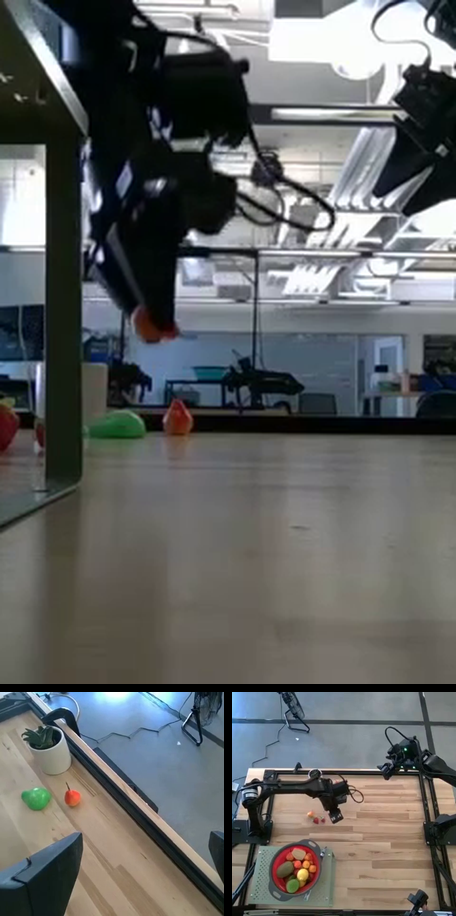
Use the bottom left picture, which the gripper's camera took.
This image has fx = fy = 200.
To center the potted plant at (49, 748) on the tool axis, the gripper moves 169 mm to the left and 20 mm up.
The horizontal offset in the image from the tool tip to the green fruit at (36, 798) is 196 mm to the left.
